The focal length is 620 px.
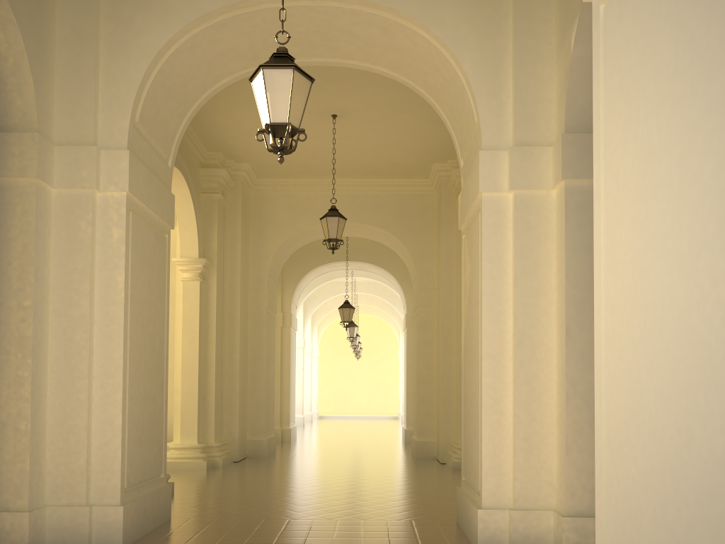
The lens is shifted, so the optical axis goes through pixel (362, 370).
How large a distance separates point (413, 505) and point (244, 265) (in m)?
7.89

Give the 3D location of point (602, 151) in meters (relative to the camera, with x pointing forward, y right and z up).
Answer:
(3.02, 1.17, 1.07)

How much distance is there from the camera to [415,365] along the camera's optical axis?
15.2m

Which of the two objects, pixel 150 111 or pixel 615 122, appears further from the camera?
pixel 150 111

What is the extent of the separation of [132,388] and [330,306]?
26.0m

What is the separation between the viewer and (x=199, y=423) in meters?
12.7

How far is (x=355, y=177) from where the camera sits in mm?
14557

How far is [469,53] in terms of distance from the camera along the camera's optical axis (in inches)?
248

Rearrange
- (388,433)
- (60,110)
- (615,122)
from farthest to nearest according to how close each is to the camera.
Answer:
(388,433), (60,110), (615,122)

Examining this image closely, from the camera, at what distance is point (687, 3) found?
86.2 inches

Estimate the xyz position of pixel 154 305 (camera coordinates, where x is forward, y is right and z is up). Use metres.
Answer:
(7.13, -2.39, 0.75)

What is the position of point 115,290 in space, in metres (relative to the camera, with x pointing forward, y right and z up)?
(6.25, -2.49, 0.82)

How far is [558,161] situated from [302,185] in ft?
32.1

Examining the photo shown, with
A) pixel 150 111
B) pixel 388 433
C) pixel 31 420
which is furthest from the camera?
pixel 388 433

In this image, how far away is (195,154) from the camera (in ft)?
41.3

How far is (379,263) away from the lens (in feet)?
63.4

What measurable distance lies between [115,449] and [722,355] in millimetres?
5633

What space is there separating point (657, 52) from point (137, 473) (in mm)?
6000

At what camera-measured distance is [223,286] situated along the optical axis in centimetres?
1360

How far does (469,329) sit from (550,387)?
1310mm

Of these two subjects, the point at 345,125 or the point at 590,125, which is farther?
the point at 345,125

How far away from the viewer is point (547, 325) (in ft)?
20.0

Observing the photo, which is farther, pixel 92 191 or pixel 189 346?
pixel 189 346
